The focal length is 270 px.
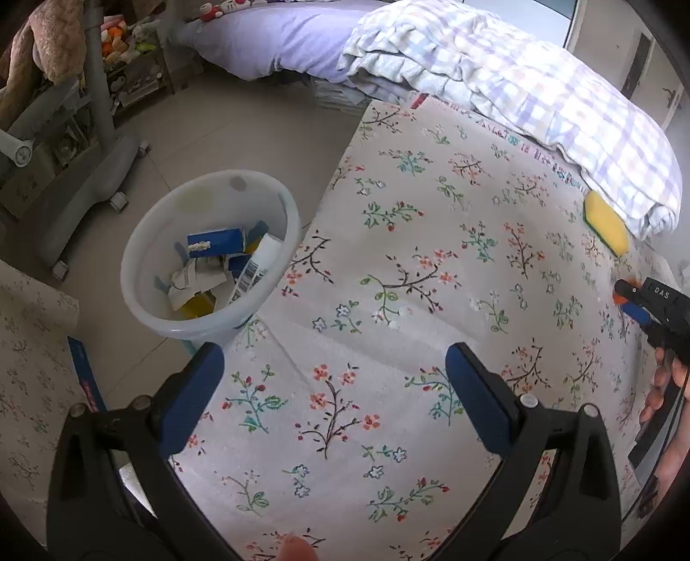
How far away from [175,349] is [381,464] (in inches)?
18.99

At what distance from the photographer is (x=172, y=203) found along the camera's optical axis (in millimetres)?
254

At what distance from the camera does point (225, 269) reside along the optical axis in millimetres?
267

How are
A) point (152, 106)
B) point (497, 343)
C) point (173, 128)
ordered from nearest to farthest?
1. point (497, 343)
2. point (173, 128)
3. point (152, 106)

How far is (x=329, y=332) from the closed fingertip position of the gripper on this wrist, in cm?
4.0

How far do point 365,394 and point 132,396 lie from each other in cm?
54.7

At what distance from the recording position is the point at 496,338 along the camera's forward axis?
16.9 cm

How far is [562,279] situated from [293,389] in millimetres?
267

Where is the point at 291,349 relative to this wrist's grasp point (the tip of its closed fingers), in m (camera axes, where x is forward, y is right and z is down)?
(0.033, -0.027, 0.015)

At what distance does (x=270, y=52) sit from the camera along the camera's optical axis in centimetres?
60.3

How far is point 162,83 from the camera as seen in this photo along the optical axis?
95.9 cm

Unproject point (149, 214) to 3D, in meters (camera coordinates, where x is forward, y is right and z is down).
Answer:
(0.234, -0.202, -0.062)

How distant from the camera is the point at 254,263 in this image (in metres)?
0.228

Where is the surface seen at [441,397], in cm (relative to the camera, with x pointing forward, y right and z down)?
(15.1, 7.1, 8.3)

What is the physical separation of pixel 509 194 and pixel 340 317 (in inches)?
9.16

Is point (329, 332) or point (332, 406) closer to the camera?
point (332, 406)

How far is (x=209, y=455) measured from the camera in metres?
0.126

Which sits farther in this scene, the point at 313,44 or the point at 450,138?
the point at 313,44

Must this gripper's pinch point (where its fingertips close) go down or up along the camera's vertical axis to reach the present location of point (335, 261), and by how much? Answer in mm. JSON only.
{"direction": "up", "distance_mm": 42}

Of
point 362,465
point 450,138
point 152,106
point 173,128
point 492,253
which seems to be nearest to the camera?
point 362,465

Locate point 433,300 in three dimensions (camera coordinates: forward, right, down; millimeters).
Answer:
(183, 72, 21)

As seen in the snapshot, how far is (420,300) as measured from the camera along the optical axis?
0.183 metres

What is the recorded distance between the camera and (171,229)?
271 mm

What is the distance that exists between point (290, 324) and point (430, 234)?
0.133 metres

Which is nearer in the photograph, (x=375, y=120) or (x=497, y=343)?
(x=497, y=343)

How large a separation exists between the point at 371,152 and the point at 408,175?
0.048 metres

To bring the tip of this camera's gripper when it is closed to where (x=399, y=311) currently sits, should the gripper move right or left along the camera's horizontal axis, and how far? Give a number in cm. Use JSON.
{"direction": "right", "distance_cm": 4.5}
